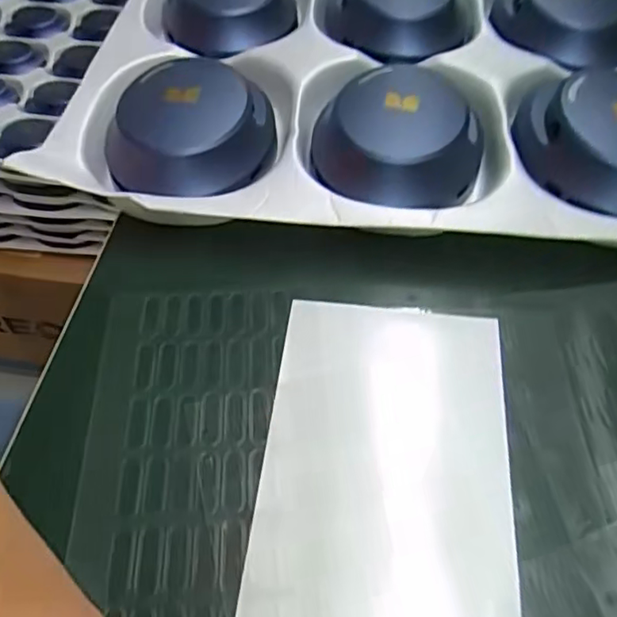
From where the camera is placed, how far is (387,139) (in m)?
0.248

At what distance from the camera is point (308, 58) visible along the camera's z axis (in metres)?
0.309

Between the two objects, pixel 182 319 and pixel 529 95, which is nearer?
pixel 182 319

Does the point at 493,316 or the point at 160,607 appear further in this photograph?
the point at 493,316

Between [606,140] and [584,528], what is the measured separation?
15.9 centimetres

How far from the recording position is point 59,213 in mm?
788

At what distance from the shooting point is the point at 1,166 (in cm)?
73.4

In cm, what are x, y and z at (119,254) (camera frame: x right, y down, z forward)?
(-8.0, -2.3, 24.9)

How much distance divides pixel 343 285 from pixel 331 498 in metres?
0.085

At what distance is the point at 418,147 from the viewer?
9.61 inches

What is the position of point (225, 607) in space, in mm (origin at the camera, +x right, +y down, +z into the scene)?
(-23, 84, 166)

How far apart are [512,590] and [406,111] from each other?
18.8 cm

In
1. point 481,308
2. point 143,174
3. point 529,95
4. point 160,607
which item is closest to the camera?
point 160,607

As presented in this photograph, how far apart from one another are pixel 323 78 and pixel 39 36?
0.860 meters

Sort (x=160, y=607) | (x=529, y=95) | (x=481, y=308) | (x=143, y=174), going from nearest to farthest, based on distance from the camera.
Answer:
(x=160, y=607)
(x=481, y=308)
(x=143, y=174)
(x=529, y=95)

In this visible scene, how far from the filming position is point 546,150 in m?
0.257

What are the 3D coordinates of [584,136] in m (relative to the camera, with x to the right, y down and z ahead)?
(0.117, -0.073, 0.249)

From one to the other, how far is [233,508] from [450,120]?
0.587 feet

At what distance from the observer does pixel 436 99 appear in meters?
0.260

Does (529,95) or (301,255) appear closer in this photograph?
(301,255)

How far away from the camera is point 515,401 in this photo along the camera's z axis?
0.207 m

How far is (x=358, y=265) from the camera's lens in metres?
0.234

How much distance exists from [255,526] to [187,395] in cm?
5.3
